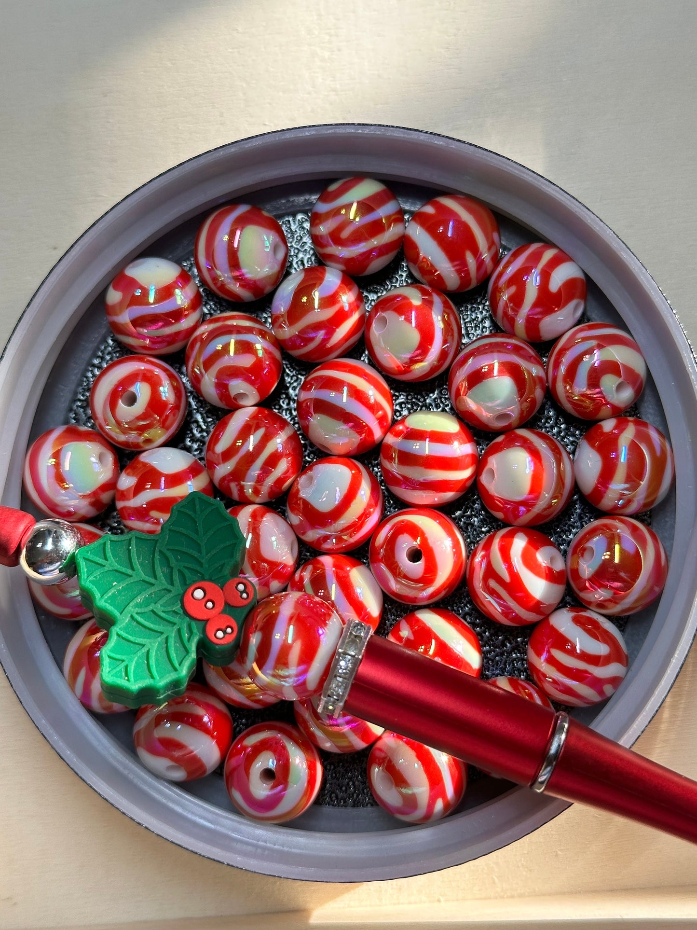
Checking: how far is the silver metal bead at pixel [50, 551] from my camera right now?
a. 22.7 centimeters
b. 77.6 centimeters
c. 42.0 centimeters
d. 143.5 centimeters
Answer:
a.
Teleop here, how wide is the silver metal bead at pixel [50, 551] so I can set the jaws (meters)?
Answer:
0.012 meters.
